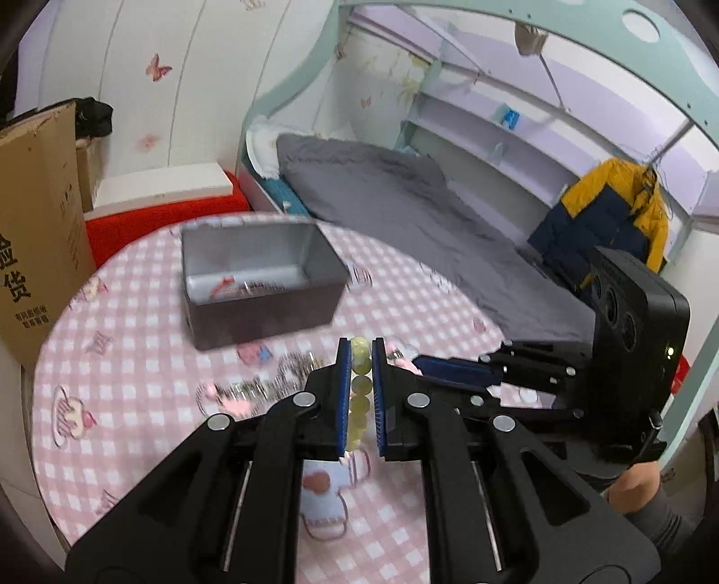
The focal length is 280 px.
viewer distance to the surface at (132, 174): 88.7 cm
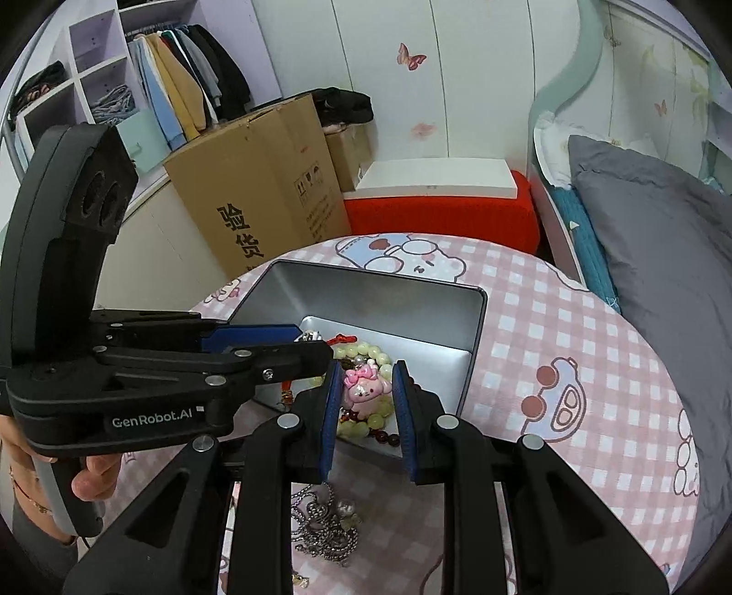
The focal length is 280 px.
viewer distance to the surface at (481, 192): 92.5 cm
